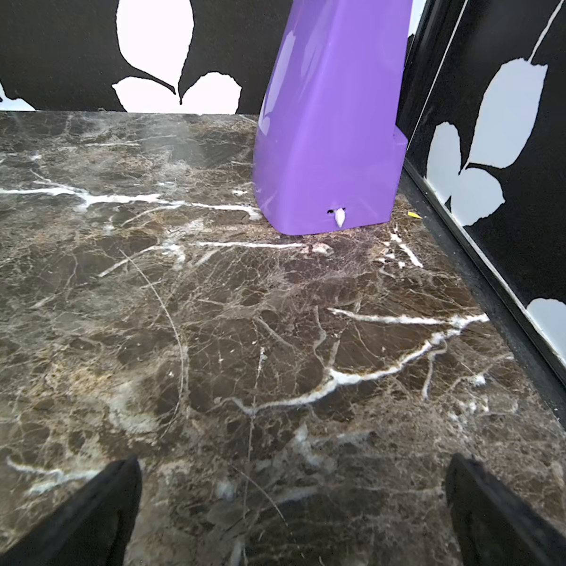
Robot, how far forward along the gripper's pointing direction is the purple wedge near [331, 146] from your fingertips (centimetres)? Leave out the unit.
16.0
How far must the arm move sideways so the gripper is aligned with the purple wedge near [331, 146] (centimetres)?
right by 2.5
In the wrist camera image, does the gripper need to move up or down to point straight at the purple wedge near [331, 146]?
up
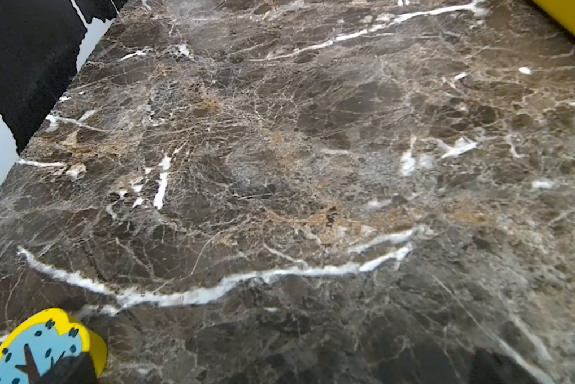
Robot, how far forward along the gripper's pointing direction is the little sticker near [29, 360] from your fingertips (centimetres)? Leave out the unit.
4.9
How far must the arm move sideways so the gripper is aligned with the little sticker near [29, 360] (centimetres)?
left by 11.2
